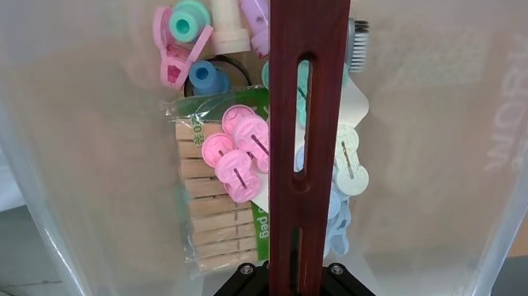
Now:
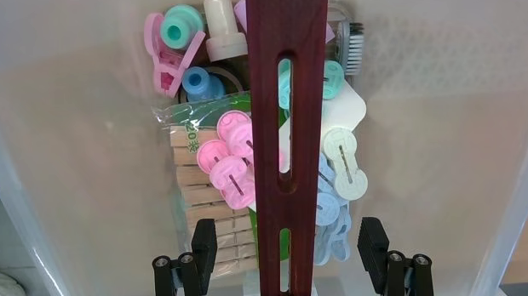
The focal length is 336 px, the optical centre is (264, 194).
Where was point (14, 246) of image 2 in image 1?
[15, 263]
